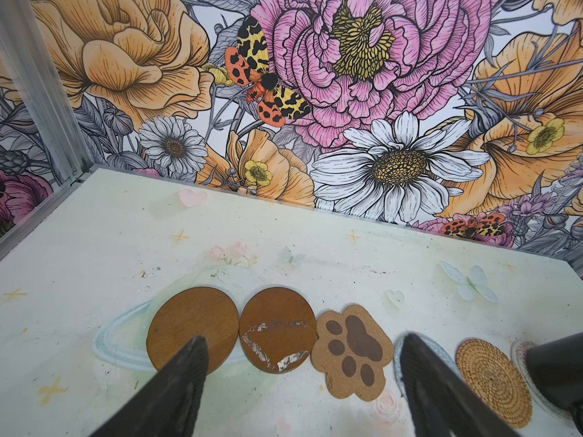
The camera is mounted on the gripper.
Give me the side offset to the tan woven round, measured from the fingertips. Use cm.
Right: 28.4 centimeters.
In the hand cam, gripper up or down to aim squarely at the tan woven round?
Down.
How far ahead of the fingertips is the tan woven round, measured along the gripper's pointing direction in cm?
Approximately 17.1 centimeters.
